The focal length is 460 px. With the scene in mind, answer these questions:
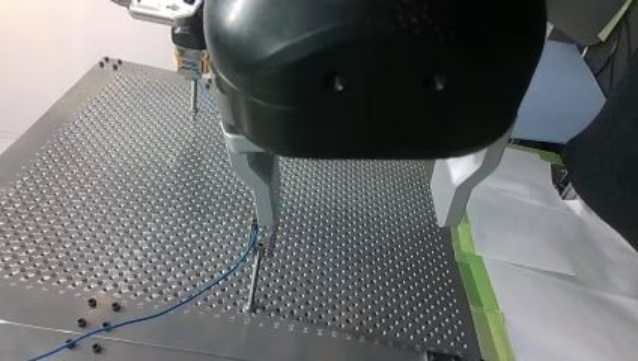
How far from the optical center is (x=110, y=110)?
921 millimetres

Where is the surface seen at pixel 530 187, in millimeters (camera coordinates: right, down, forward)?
(463, -17, 1031)

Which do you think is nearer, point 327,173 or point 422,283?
point 422,283

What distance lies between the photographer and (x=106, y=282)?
61.6cm

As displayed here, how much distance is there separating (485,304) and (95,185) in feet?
2.16

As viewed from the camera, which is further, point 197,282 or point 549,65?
point 549,65

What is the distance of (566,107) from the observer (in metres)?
1.24

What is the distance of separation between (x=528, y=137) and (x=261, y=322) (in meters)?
0.90

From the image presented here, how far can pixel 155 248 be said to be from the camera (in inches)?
26.66

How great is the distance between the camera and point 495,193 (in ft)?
3.22

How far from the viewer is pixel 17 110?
1721 mm

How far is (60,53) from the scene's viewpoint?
1.55 m

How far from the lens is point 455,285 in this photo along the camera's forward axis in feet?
2.44

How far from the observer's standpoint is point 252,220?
30.02 inches

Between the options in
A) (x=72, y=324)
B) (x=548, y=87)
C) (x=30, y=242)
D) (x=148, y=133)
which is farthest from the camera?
(x=548, y=87)

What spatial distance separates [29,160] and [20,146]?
0.04m

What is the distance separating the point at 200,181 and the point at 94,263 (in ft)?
0.78

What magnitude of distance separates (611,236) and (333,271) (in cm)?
62.5

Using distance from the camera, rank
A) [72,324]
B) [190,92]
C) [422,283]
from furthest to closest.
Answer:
[190,92] > [422,283] > [72,324]

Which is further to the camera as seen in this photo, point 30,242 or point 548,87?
point 548,87

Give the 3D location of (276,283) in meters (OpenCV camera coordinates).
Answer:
(-0.071, 0.131, 0.672)

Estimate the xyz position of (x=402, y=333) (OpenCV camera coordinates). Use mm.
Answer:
(111, 197, 651)

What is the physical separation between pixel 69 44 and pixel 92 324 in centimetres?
129.3
